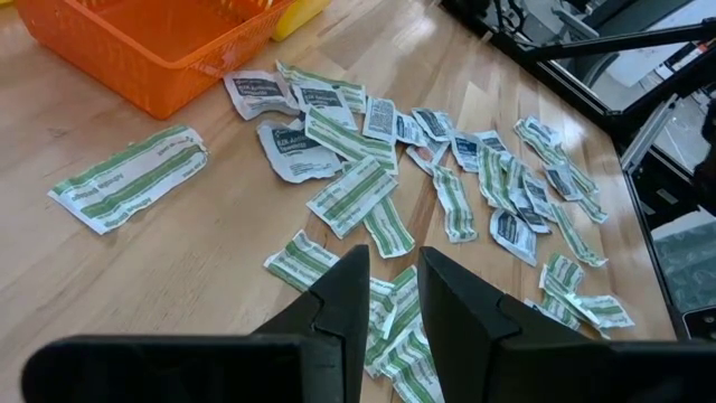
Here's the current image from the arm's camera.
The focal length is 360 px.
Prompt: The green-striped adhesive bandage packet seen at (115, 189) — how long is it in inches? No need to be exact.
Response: Roughly 3 inches at its longest.

